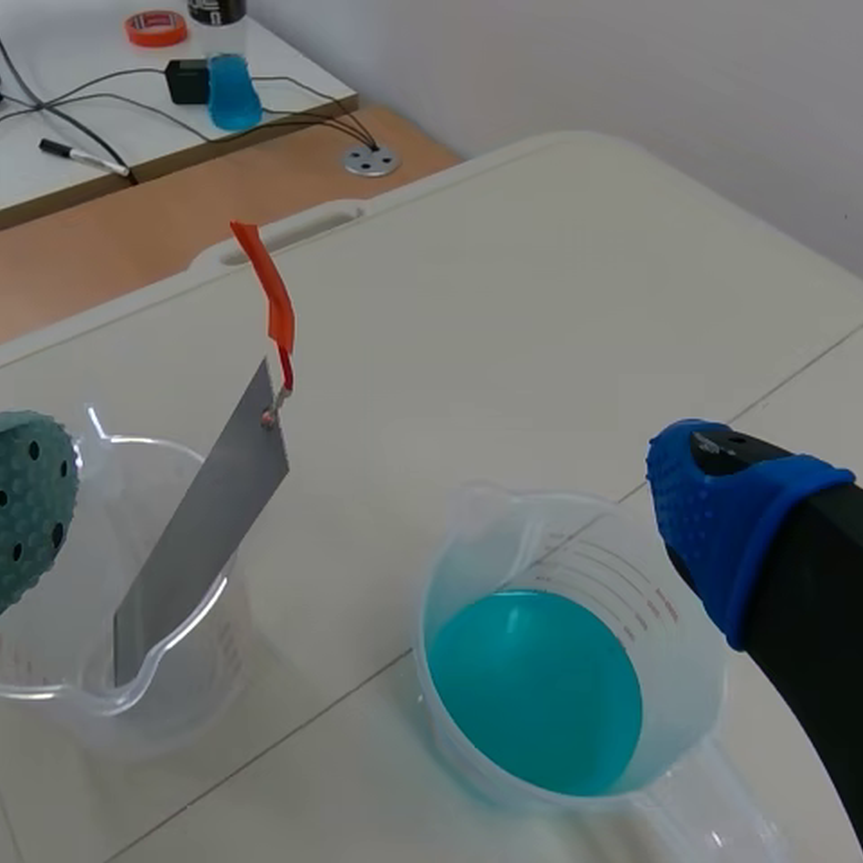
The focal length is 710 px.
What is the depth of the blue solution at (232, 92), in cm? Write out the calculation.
Actual size ≈ 5.9 cm
Endpoints: (209, 92), (256, 92)
Size in the image = 256 - 209 = 47 px
Distance from the camera = focal length * actual size / size in the image = 710 * 5.9 / 47 = 89.1 cm
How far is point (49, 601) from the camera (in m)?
0.302
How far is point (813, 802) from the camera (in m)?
0.262
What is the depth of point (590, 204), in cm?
49.0
